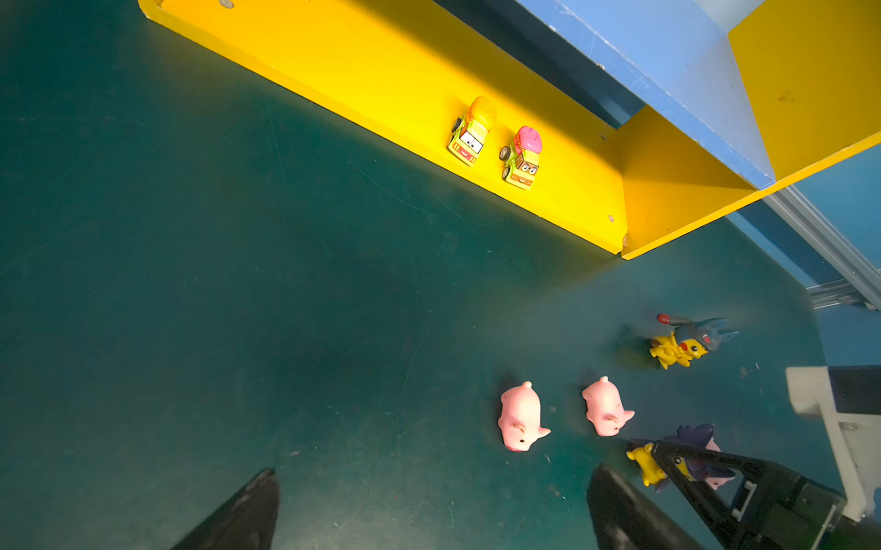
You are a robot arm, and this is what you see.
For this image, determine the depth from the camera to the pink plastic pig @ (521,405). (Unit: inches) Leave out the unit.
9.3
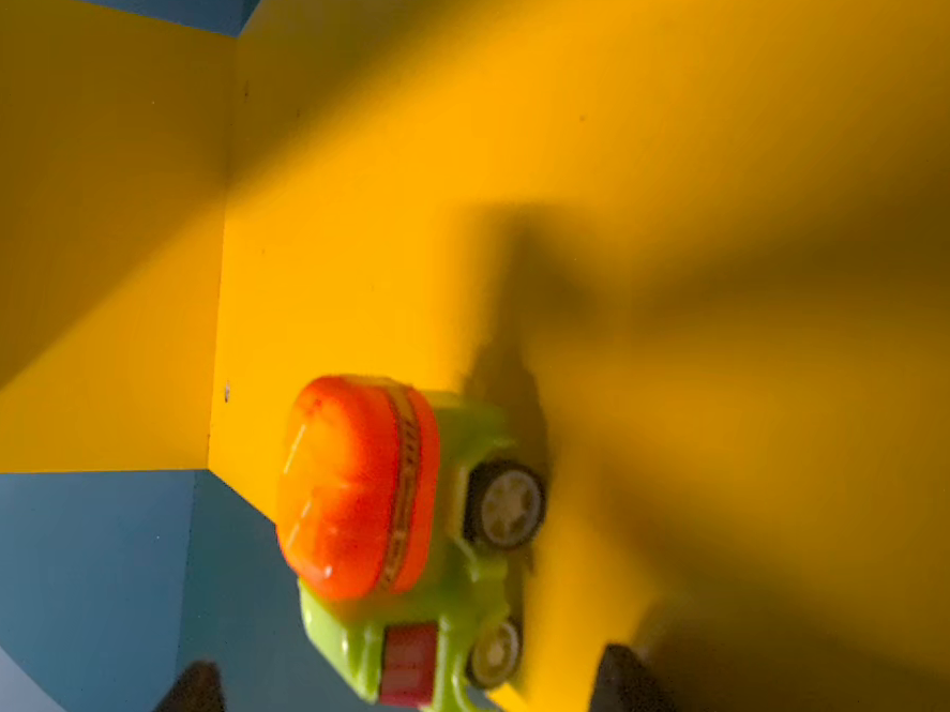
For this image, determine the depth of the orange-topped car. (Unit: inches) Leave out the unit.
3.9
